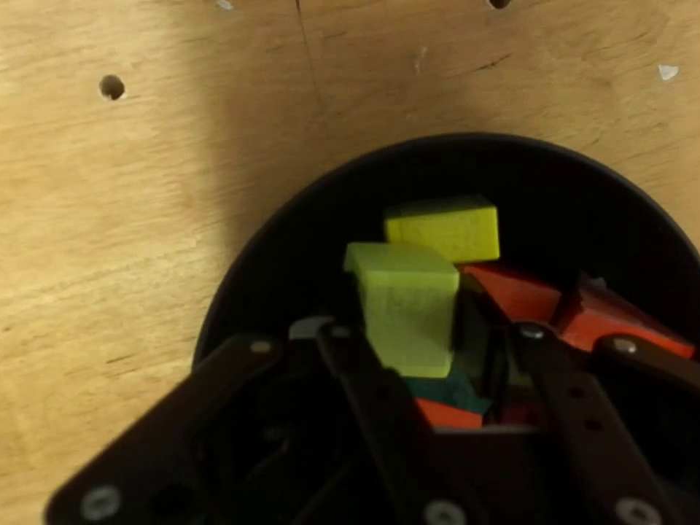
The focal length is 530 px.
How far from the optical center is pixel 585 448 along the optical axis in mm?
83

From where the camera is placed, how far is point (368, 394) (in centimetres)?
9.6

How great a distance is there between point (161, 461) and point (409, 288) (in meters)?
0.092

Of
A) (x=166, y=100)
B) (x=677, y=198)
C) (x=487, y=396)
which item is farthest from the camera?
(x=677, y=198)

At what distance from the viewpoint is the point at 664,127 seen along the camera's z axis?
232 millimetres

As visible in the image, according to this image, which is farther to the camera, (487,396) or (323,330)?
(487,396)

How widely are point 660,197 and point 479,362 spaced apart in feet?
0.452

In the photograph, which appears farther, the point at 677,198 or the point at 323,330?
the point at 677,198

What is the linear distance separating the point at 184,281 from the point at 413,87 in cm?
12.4

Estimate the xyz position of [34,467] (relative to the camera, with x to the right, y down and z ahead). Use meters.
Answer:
(-0.137, 0.089, 0.224)

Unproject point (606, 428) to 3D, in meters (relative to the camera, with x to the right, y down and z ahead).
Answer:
(0.041, 0.027, 0.090)

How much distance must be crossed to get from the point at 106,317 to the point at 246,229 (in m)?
0.070

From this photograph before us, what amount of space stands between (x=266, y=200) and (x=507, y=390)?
0.127 m

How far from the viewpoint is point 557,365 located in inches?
4.41

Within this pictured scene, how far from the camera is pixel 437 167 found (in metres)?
0.183

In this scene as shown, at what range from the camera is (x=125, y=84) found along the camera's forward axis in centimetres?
21.0

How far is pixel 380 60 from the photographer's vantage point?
0.218 metres

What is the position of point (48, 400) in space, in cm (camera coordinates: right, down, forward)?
(-12.9, 5.9, 22.1)

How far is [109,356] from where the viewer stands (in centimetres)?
22.2

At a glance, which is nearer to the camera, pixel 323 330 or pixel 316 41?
pixel 323 330

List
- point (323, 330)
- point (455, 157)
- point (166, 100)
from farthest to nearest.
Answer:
1. point (166, 100)
2. point (455, 157)
3. point (323, 330)

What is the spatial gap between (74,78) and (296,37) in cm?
9.0

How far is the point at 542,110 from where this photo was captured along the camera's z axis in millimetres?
226
